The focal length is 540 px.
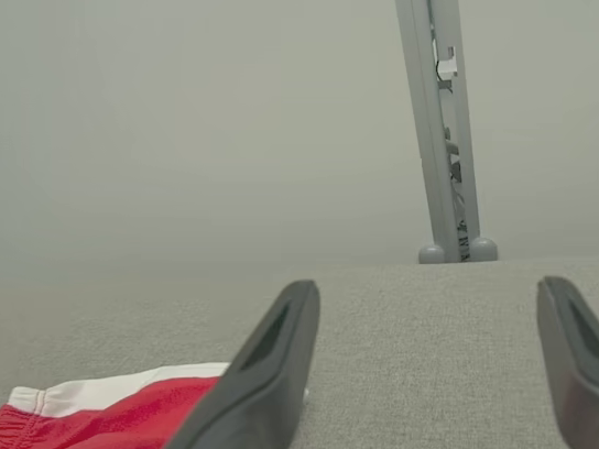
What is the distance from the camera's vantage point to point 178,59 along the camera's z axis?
759 mm

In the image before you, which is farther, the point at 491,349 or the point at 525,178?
the point at 525,178

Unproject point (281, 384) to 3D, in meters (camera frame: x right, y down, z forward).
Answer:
(-0.003, 0.025, 0.087)

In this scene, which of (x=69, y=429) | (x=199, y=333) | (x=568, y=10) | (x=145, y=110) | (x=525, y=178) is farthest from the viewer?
(x=145, y=110)

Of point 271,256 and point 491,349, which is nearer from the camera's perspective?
point 491,349

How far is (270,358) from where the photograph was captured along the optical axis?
0.090 metres

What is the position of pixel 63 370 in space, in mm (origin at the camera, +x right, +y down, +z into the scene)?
(-166, 105, 427)

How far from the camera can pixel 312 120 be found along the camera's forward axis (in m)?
0.733

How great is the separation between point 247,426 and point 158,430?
8.75 inches

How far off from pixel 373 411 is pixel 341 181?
48.9cm

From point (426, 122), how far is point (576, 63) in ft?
0.641

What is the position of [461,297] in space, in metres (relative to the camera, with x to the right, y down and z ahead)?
(0.120, 0.055, 0.392)

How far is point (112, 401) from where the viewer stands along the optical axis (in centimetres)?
30.8

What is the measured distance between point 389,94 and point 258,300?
1.143 ft

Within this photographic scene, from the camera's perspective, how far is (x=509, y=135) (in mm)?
663

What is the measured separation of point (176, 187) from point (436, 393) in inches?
24.44

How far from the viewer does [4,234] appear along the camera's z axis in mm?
993

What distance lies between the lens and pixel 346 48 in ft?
2.228

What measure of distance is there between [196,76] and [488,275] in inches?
19.61

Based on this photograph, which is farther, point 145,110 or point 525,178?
point 145,110

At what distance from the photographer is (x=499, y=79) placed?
2.092 feet

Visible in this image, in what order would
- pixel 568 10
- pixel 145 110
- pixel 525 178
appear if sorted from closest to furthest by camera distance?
pixel 568 10 → pixel 525 178 → pixel 145 110

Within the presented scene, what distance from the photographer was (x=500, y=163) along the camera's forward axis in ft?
2.242
